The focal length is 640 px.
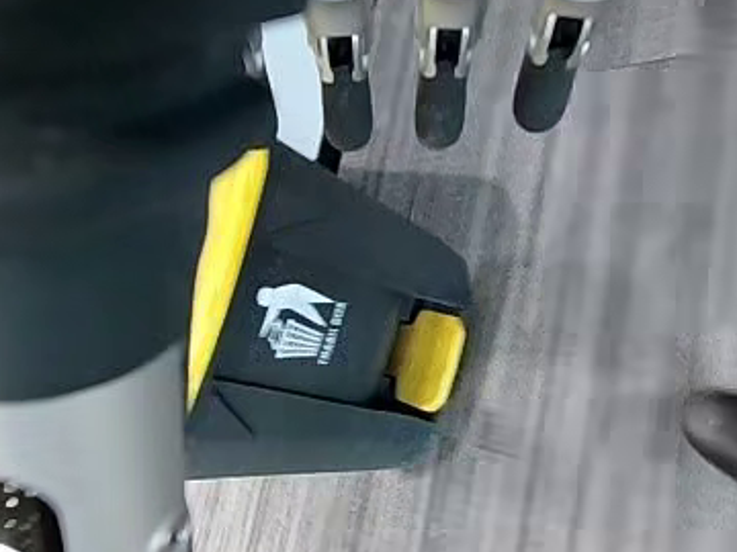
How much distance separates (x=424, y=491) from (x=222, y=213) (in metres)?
0.413

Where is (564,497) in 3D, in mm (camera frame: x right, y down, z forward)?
(183, 209, 626)

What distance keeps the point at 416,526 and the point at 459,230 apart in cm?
33.5

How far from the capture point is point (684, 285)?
0.618 metres

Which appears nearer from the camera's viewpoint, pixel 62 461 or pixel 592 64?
pixel 62 461

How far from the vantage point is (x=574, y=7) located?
0.127 meters

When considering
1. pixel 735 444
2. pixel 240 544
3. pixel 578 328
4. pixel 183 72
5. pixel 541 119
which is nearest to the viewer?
pixel 183 72

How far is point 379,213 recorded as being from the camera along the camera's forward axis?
0.632m

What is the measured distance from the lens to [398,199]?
0.837 m

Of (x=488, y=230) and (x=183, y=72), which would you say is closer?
(x=183, y=72)

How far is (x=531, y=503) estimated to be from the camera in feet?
2.098

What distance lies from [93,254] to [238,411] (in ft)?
1.551

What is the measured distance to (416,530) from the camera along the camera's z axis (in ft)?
2.300

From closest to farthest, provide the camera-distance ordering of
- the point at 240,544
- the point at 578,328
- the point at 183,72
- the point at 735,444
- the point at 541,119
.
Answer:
the point at 183,72 < the point at 541,119 < the point at 735,444 < the point at 578,328 < the point at 240,544

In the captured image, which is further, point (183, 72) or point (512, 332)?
point (512, 332)

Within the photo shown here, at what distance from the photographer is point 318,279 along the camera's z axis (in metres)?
0.568

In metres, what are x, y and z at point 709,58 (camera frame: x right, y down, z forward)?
(0.332, -0.214, 0.655)

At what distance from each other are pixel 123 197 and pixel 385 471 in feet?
2.395

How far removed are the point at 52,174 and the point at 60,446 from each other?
2.9cm

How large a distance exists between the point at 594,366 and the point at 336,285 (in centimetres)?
26.3

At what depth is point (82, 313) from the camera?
55mm

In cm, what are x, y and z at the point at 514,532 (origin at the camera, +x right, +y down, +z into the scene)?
(14.1, 24.9, 64.2)

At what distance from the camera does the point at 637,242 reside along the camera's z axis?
64.8 cm
